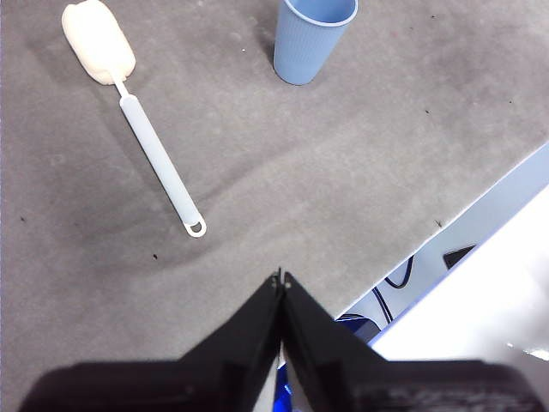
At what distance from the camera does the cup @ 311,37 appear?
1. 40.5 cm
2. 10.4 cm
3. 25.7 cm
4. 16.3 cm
1
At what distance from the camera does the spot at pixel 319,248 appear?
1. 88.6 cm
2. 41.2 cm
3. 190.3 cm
2
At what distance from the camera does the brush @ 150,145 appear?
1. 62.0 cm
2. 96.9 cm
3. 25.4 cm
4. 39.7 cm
4
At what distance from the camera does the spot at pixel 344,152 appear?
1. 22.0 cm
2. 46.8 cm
2
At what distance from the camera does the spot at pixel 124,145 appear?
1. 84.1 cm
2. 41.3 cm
2
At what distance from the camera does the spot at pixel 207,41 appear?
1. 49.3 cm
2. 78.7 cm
1
